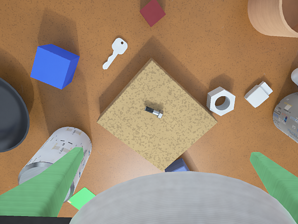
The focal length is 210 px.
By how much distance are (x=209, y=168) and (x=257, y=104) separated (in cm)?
15.1

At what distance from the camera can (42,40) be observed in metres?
0.307

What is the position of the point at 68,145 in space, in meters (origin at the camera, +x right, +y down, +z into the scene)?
(-0.120, 0.050, 0.308)

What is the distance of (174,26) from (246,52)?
119mm

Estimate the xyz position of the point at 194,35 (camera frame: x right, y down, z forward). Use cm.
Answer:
(6.8, -11.4, 30.9)

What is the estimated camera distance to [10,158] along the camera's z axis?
38.3 cm

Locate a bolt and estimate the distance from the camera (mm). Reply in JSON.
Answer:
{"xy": [154, 112], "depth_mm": 311}

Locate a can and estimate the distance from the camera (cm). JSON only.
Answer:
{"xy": [56, 151], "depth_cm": 28.7}

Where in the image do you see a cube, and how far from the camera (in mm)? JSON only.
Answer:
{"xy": [54, 65], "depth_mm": 278}

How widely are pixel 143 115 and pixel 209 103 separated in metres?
0.109

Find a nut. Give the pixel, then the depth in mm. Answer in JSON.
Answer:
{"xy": [225, 105], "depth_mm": 342}

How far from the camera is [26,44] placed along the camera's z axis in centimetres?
30.8

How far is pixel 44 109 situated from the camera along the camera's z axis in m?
0.348

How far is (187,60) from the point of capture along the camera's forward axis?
12.71 inches

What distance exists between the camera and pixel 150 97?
0.313 meters

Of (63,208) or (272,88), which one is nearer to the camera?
(272,88)

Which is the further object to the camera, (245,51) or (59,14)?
(245,51)

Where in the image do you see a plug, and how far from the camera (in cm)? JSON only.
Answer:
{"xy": [258, 94], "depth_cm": 33.4}

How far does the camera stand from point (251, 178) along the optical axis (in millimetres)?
414

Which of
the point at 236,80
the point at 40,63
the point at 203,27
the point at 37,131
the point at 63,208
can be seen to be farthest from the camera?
the point at 63,208

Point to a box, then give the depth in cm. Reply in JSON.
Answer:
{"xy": [146, 125], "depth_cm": 33.0}

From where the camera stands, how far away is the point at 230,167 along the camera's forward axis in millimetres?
402
